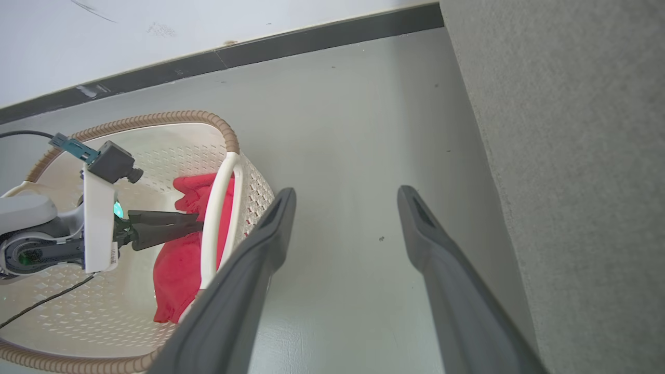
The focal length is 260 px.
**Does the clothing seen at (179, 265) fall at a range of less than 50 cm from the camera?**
Yes.

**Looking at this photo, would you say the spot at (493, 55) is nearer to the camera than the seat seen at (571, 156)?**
No.

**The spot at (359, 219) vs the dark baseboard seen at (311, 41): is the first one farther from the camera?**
No.

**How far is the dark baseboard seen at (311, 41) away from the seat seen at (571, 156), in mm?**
440 mm.

